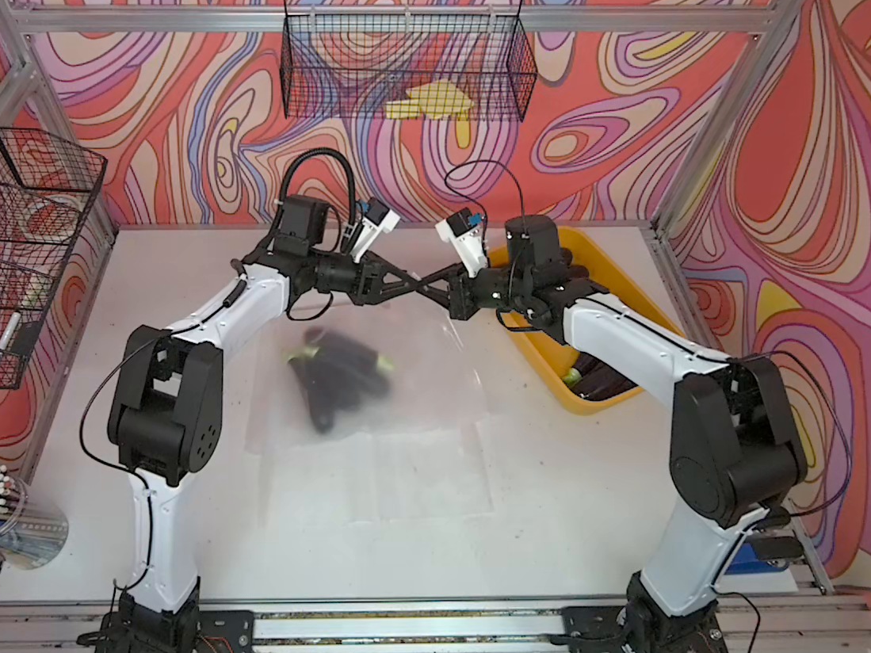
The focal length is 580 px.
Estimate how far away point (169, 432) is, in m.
0.544
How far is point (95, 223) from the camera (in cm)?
121.4
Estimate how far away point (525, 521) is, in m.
0.852
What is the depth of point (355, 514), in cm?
84.8
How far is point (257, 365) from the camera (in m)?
1.016
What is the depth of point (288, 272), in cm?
70.8
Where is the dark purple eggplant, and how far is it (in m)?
(319, 369), 0.957 m
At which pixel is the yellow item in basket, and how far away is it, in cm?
(433, 101), 92.8 cm
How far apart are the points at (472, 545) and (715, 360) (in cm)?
45.5
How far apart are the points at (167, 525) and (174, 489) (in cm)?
5.2
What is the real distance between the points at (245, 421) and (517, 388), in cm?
45.9
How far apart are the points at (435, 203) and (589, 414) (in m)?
0.523
